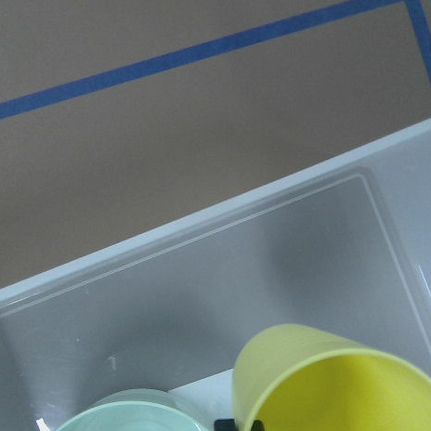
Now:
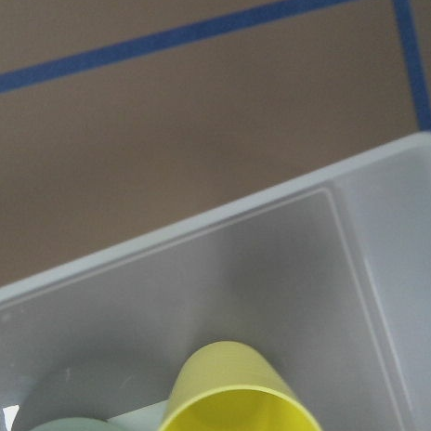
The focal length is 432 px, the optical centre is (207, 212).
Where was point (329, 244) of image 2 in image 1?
[364, 223]
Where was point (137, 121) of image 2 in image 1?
[188, 116]
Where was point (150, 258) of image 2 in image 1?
[203, 239]
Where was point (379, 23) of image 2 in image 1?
[399, 26]
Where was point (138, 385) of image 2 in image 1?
[195, 358]
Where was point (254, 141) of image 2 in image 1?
[293, 132]
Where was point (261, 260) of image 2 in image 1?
[303, 239]
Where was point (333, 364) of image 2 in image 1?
[373, 334]
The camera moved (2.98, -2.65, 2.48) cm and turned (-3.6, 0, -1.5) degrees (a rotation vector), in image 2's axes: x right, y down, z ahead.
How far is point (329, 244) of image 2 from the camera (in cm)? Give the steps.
Same point in image 1: (364, 223)
Lens distortion: small
Without the rotation = (364, 223) rotated by (3.6, 0, 1.5) degrees = (364, 200)
Disparity in y = 200 - 244 = -44 px
Pixels from centre = 200 - 212 = -12 px
Depth = (focal length * move down - pixels from centre * move ahead) / disparity = (432 * (-2.65) - (-12) * 2.48) / (-44) = (-1144.8 - (-29.76)) / (-44) = -1115.04 / (-44) = 25.3 cm
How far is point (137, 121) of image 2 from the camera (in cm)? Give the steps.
Same point in image 1: (188, 116)
Lens distortion: small
Without the rotation = (188, 116) rotated by (3.6, 0, 1.5) degrees = (191, 87)
Disparity in x = 191 - 137 = 54 px
Pixels from centre = 191 - 207 = -16 px
Depth = (focal length * move right - pixels from centre * move ahead) / disparity = (432 * 2.98 - (-16) * 2.48) / 54 = (1287.36 - (-39.68)) / 54 = 1327.04 / 54 = 24.6 cm
